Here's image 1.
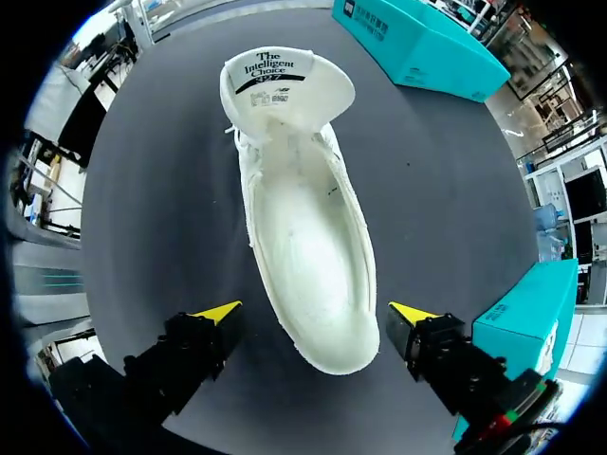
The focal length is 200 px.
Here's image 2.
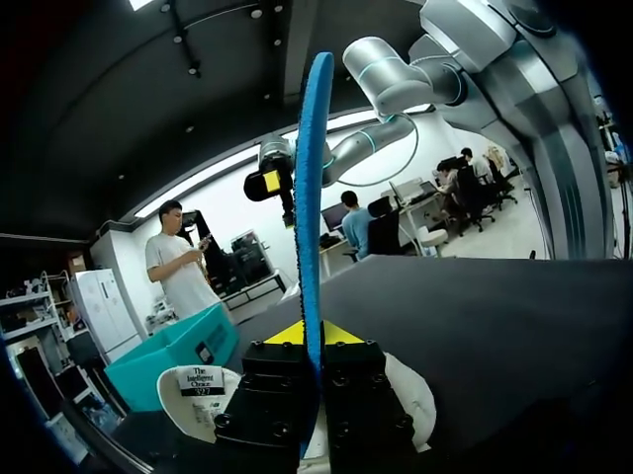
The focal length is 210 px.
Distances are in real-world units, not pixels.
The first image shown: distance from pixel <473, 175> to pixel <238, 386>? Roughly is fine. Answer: 0.47 meters
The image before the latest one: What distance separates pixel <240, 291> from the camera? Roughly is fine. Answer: 0.20 meters
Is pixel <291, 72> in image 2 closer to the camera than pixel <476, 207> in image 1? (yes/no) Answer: No
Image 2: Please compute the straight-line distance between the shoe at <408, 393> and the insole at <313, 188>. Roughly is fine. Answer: 0.13 meters
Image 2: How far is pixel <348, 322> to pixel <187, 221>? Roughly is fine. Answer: 2.34 meters
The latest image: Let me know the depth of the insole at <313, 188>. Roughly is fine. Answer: 0.07 meters
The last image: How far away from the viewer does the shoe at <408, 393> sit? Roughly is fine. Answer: 0.09 meters
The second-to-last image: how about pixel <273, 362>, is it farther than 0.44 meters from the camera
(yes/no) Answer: No
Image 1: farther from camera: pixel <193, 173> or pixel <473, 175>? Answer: Pixel <473, 175>
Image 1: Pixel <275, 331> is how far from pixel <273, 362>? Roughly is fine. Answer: 0.04 meters
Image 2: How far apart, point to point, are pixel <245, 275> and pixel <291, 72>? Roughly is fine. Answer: 2.80 meters
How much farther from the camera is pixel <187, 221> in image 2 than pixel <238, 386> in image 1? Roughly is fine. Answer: 1.94 meters
